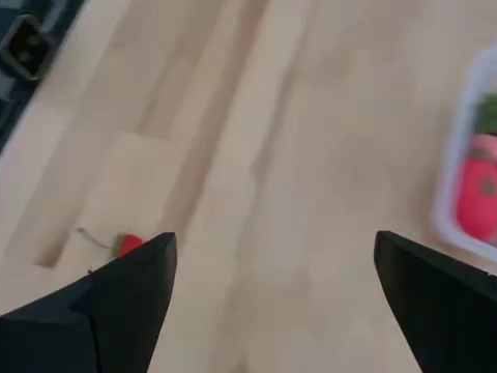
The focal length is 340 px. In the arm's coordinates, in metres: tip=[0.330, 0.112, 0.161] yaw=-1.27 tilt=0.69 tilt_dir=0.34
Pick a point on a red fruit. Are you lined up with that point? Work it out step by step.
Red fruit: at (486, 201)
Where the gripper would land, going straight down: (262, 280)
Gap right in the picture: about 0.158 m
Gap up in the picture: about 0.050 m
Picture right, in the arm's axes = (cos(yaw), sin(yaw)) = (cos(-1.27), sin(-1.27)) = (0.296, -0.955)
Picture up, in the arm's axes = (-sin(yaw), cos(yaw)) = (0.955, 0.296)
Move = gap right * picture right + gap up * picture up = 0.158 * (0.296, -0.955) + 0.050 * (0.955, 0.296) = (0.095, -0.136) m
New position = tip + move = (0.330, 0.112) + (0.095, -0.136) = (0.425, -0.024) m
Length of the move = sqrt(0.095^2 + (-0.136)^2) = 0.166 m
Lined up (within 0.02 m)? 0.166 >= 0.02, so no
